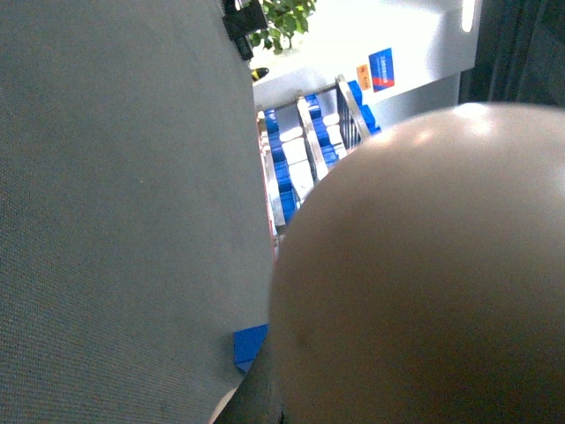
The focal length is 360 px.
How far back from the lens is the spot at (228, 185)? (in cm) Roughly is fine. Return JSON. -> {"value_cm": 67}
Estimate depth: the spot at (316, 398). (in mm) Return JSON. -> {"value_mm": 69}
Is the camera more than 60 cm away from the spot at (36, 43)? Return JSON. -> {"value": false}
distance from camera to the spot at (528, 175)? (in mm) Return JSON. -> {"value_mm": 63}
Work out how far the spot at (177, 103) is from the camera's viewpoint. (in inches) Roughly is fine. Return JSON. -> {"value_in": 21}
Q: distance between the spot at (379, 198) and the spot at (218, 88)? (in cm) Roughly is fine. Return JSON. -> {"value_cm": 82}
